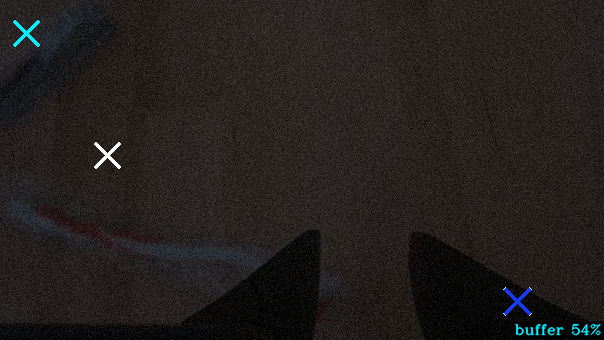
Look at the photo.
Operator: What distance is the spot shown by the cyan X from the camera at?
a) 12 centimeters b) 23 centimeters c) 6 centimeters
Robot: b) 23 centimeters
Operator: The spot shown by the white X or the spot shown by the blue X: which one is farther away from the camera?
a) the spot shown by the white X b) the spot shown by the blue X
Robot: a) the spot shown by the white X
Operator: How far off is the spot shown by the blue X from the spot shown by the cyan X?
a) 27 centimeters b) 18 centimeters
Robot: a) 27 centimeters
